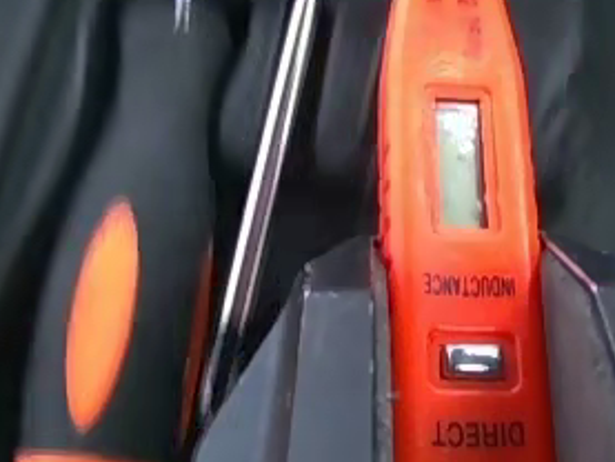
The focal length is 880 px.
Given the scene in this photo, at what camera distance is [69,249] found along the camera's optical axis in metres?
0.13

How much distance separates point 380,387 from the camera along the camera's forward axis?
0.225 ft

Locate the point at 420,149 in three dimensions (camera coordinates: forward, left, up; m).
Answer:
(0.092, -0.012, 0.009)

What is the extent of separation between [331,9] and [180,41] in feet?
0.08

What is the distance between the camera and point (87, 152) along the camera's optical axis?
0.14 meters

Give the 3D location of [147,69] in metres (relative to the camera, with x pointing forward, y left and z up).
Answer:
(0.141, 0.025, 0.025)

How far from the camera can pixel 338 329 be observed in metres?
0.07

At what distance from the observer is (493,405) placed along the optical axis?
83 mm

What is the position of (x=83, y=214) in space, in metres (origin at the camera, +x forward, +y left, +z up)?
(0.130, 0.032, 0.002)

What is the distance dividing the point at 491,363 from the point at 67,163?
80mm

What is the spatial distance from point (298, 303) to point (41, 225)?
67 mm

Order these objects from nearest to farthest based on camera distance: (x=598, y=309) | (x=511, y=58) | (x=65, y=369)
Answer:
(x=598, y=309) → (x=511, y=58) → (x=65, y=369)

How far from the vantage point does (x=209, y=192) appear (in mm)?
137

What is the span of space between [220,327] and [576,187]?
61 millimetres

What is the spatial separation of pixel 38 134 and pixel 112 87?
14 mm

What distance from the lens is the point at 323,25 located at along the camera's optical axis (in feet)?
0.47

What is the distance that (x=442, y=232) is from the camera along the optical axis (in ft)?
0.29

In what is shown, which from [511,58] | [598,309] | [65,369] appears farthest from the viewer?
[65,369]

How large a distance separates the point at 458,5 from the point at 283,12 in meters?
0.05

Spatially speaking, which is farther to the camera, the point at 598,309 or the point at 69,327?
the point at 69,327

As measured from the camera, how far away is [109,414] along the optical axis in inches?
4.68

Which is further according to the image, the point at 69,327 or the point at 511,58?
the point at 69,327

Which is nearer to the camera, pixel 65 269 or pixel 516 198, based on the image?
pixel 516 198
